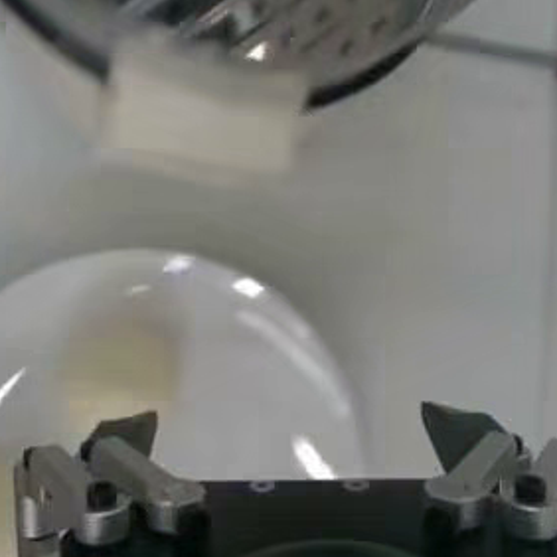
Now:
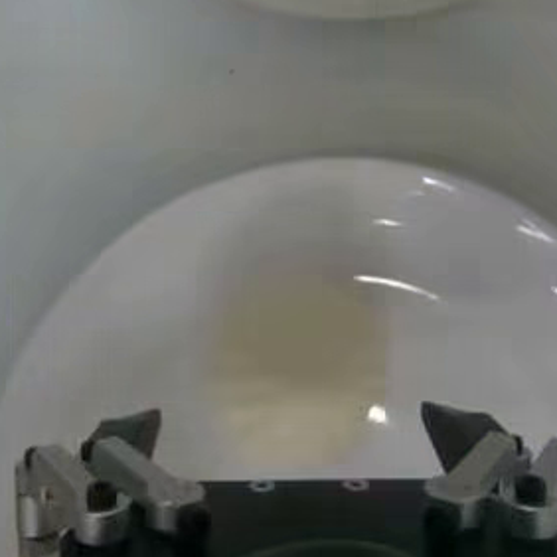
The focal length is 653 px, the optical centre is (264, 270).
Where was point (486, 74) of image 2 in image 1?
[256, 204]
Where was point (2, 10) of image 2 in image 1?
out of view
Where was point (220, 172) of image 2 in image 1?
[76, 252]
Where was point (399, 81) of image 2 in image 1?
[200, 204]
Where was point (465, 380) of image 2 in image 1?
[227, 399]
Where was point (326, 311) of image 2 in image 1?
[139, 348]
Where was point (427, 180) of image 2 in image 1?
[209, 269]
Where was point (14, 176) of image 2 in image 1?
out of view
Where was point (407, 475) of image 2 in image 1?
[186, 460]
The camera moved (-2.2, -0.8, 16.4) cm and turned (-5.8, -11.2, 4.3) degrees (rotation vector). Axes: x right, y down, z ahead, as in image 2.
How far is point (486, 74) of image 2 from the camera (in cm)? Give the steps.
Same point in image 1: (256, 204)
Lens distortion: small
Without the rotation = (256, 204) rotated by (5.8, 11.2, -4.3) degrees = (378, 130)
Parallax in x = 378 - 486 = -108 px
Pixels from centre = 378 - 264 = 114 px
Depth = (focal length * move right - pixels from centre * move ahead) / parallax = (653 * (-2.2) - 114 * 16.4) / (-108) = (-1436.6 - 1869.6) / (-108) = -3306.2 / (-108) = 30.6 cm
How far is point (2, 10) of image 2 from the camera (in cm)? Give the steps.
Same point in image 1: out of view, so can't triangulate
Depth by eye: about 29.2 cm
